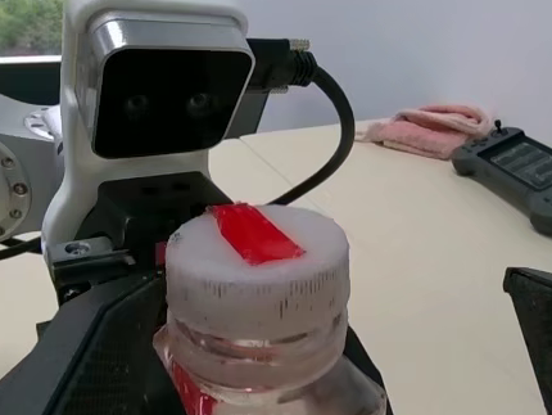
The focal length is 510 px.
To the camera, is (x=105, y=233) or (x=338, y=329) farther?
(x=105, y=233)

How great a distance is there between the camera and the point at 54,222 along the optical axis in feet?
0.551

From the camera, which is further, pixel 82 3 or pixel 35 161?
pixel 35 161

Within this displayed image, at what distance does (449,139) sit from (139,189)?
662mm

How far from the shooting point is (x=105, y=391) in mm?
70

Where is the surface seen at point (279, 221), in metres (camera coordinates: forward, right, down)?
(0.118, 0.001, 0.003)

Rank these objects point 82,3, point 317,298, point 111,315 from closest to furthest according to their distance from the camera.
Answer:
1. point 111,315
2. point 317,298
3. point 82,3

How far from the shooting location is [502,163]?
0.618 m

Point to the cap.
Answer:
[257, 269]

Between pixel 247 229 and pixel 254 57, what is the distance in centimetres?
6.5

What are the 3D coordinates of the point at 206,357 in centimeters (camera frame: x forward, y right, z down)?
(10.3, -1.4, 3.1)

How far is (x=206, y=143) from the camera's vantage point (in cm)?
16.1

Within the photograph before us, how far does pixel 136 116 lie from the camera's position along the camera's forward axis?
0.457 feet

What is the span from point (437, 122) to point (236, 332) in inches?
29.17

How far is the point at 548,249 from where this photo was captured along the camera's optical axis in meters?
0.498

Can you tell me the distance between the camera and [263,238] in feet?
0.359

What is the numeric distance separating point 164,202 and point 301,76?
6.0cm

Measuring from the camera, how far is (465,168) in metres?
0.662
